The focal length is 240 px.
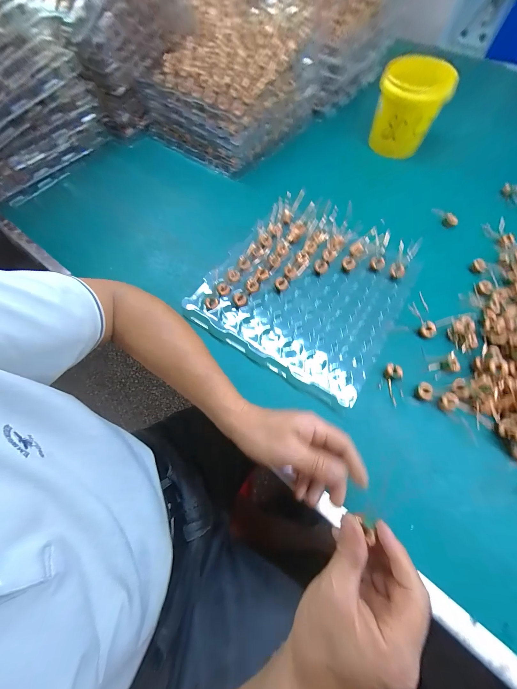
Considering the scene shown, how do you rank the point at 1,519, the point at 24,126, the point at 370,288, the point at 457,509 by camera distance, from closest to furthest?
the point at 1,519
the point at 457,509
the point at 370,288
the point at 24,126

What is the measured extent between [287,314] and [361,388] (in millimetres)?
151

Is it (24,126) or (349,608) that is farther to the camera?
(24,126)

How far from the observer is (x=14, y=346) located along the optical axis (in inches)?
8.34

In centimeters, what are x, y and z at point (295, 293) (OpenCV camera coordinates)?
(6.1, -8.4, 40.2)

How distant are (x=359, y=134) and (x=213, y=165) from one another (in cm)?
41.6

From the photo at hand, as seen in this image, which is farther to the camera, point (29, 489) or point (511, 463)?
point (511, 463)

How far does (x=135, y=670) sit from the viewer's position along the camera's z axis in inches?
10.52

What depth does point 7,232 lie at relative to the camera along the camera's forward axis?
474mm

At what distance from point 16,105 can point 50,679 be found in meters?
0.753

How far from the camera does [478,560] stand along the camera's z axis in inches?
10.03

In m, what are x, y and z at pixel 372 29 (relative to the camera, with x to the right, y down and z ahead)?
(0.256, -0.710, 0.548)

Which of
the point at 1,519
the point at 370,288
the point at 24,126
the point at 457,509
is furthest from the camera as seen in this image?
the point at 24,126

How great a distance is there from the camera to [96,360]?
1.104 m

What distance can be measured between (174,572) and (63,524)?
0.216 meters

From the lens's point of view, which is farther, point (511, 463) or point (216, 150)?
point (216, 150)

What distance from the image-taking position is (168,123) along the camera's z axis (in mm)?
553

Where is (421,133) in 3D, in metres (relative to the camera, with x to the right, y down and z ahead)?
(0.336, -0.436, 0.503)

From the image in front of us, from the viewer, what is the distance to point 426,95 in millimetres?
442

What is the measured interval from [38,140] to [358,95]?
0.746 m

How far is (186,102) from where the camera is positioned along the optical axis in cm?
49.2

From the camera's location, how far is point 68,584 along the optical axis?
19.7 cm

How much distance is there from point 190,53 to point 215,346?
619 mm
